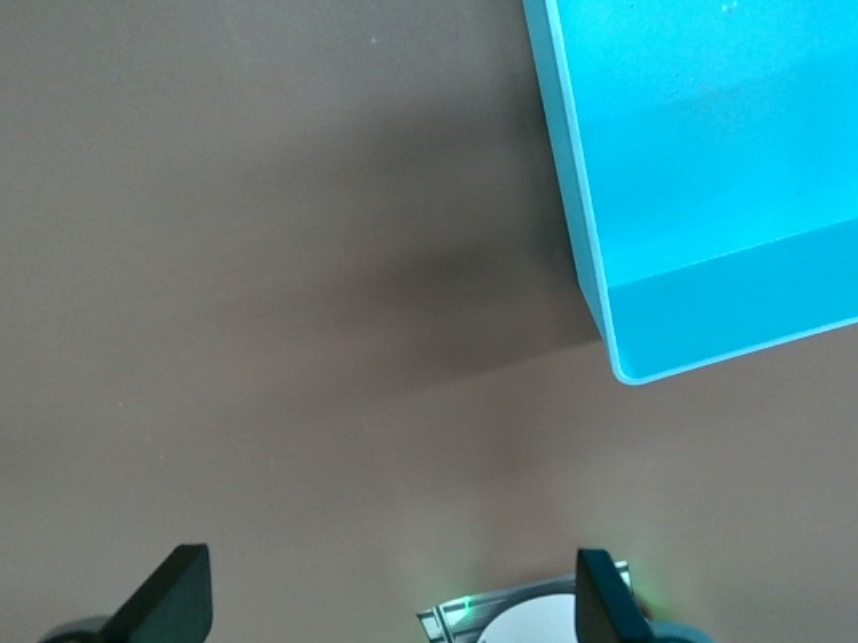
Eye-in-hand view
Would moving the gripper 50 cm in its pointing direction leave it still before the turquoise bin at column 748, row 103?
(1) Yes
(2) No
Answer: 2
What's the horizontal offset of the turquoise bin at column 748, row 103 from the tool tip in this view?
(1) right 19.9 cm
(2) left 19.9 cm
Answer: 1
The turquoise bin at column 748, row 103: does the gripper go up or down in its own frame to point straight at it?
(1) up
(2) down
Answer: 1
